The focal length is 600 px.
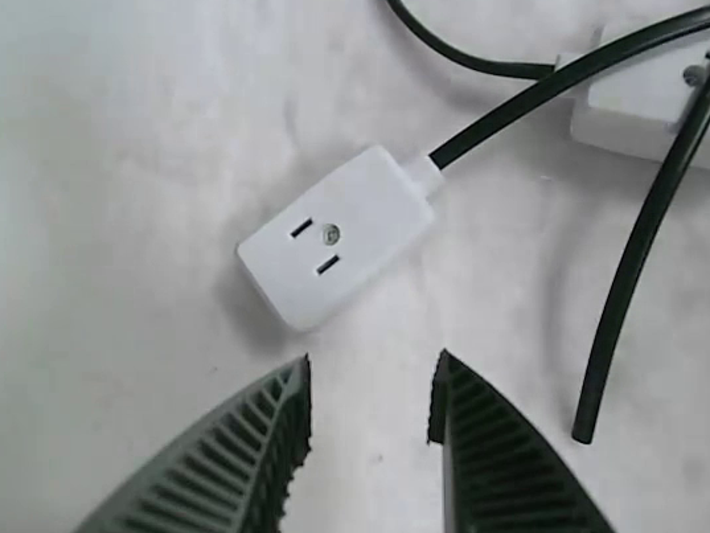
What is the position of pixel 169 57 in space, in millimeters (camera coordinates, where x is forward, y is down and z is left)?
(160, -56, 50)

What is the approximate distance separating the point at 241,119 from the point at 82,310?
0.067 m

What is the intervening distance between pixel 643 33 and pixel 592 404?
0.082 m

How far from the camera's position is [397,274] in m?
0.152

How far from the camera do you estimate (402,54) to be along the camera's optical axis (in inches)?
6.09

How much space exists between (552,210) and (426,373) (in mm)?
50

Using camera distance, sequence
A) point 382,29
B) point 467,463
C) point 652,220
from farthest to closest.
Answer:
point 382,29, point 652,220, point 467,463

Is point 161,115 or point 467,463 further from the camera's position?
point 161,115

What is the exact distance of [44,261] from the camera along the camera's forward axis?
0.530 ft

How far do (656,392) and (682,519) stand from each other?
0.030 m

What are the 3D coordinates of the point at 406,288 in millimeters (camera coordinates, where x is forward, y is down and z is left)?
(152, 6, -13)

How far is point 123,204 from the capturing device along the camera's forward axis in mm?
160

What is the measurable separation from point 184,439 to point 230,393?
56 mm

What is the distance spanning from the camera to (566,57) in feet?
0.468

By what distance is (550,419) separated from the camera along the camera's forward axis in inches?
5.79

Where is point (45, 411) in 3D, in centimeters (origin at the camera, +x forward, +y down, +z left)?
(16.0, 3.9, 8.3)

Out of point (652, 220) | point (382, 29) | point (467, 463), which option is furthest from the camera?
point (382, 29)

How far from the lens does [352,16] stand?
0.513 ft

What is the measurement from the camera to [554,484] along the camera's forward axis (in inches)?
3.59

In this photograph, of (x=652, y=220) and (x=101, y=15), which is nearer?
(x=652, y=220)

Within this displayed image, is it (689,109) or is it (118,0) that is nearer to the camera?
(689,109)

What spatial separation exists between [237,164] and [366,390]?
0.222 feet

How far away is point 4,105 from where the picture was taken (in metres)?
0.165
